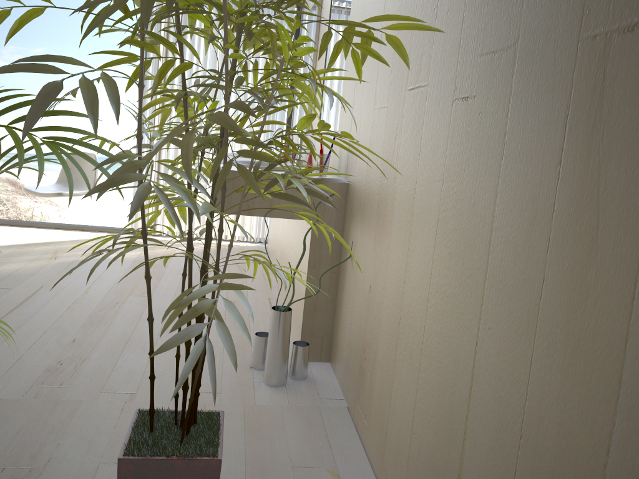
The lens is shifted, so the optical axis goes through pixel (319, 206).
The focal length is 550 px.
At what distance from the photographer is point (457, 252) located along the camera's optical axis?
3.73 feet

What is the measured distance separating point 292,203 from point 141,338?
0.90 meters

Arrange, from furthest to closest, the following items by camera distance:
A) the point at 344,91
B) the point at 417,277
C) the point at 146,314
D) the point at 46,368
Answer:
the point at 146,314 > the point at 344,91 > the point at 46,368 > the point at 417,277

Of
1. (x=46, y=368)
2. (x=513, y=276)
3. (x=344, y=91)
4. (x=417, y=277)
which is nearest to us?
(x=513, y=276)

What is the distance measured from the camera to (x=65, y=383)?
75.6 inches

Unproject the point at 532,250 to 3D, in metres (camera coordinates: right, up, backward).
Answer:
(0.33, -0.07, -0.86)

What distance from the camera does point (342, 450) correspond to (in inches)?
65.7

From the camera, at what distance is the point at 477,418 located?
99cm

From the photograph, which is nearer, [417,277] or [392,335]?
[417,277]

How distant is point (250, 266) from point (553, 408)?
3277 millimetres

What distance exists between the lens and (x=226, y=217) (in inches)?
184

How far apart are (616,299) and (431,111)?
776 mm

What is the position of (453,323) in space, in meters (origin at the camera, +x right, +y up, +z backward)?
(0.27, -0.24, -1.12)

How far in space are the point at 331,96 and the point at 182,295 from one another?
1.48 feet

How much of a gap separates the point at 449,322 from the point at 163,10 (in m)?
0.83

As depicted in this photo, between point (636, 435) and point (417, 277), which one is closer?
point (636, 435)

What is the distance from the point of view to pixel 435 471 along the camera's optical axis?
1154 millimetres

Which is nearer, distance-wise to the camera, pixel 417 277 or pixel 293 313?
pixel 417 277

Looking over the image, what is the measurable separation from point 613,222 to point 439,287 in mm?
569

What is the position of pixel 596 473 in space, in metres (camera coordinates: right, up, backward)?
(0.34, -0.33, -0.68)

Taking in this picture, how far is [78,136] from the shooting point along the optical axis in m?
14.0

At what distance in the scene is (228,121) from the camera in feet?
2.46

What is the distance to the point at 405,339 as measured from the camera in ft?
4.62
